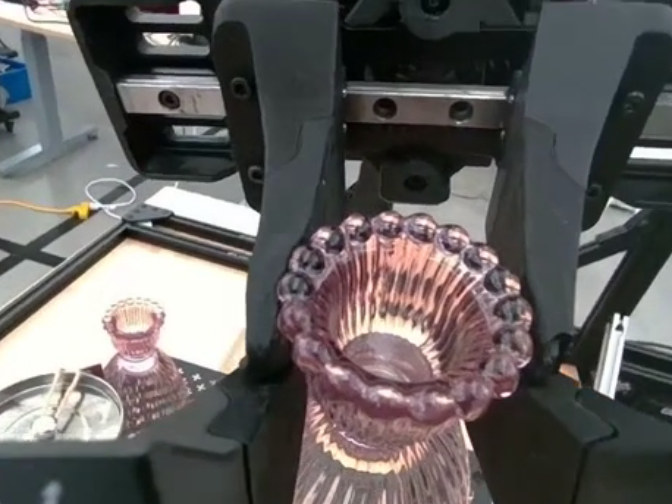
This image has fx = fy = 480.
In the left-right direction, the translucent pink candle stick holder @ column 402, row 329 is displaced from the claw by 0.2 cm right.
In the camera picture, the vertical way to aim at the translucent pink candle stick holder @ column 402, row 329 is up.
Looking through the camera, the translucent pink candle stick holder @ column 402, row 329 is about 9.6 cm away.
